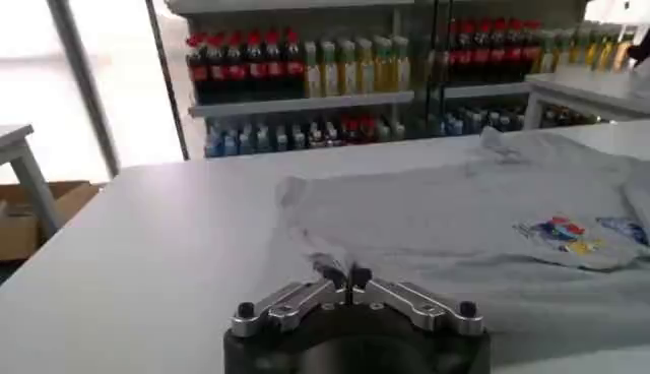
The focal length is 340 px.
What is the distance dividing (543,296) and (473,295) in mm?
55

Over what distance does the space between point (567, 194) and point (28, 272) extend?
2.021ft

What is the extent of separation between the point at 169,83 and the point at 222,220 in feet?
3.028

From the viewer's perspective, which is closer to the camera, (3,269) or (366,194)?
(366,194)

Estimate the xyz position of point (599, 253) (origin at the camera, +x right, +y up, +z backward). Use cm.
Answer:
(26.0, -5.9, -31.5)

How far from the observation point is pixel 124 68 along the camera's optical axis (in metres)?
1.757

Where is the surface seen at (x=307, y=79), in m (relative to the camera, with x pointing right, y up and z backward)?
(-0.073, 0.433, -1.300)

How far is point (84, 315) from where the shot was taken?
283 mm

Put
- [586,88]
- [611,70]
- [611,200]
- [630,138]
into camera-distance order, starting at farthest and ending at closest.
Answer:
[611,70]
[586,88]
[630,138]
[611,200]

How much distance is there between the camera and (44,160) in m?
1.930

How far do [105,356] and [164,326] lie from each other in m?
0.042

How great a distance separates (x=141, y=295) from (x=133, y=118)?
74.35 inches

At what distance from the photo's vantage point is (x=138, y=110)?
6.097ft

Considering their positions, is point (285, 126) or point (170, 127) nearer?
point (285, 126)

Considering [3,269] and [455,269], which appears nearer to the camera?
[455,269]

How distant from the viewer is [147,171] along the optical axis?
0.561 metres

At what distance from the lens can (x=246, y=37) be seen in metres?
1.286

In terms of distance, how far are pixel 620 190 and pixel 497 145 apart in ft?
0.653

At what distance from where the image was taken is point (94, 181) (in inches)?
79.12

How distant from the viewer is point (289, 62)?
126.6 cm

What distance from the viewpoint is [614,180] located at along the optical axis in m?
0.448

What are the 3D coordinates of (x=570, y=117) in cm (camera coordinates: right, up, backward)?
(110.3, 33.5, -150.0)

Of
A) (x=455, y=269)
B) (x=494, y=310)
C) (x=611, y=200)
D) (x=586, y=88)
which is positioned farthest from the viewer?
(x=586, y=88)
